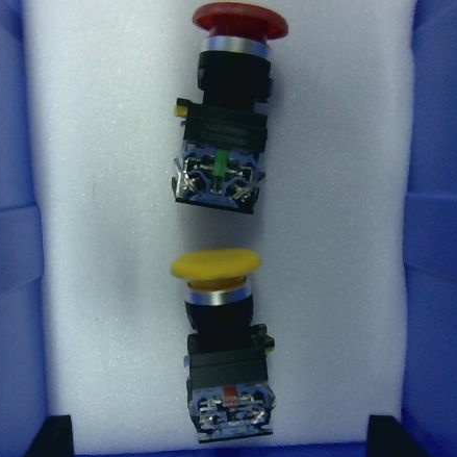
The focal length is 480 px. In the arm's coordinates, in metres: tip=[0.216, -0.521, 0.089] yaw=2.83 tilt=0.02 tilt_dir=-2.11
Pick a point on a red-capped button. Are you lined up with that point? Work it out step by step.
Red-capped button: pixel (257, 23)
Spot straight below the gripper: (216, 377)
Gap right in the image ≈ 0.016 m
Gap up in the image ≈ 0.139 m
Image right, in the arm's axes = (cos(yaw), sin(yaw)) = (cos(2.83), sin(2.83)) = (-0.952, 0.307)
Image up, in the arm's axes = (-sin(yaw), cos(yaw)) = (-0.307, -0.952)
Move = gap right · image right + gap up · image up = 0.016 · (-0.952, 0.307) + 0.139 · (-0.307, -0.952) = (-0.058, -0.127) m
New position = tip + move = (0.216, -0.521) + (-0.058, -0.127) = (0.158, -0.648) m
Distance to move = √((-0.058)² + (-0.127)²) = 0.140 m
Lined up (within 0.02 m)? 0.140 ≥ 0.02, so no
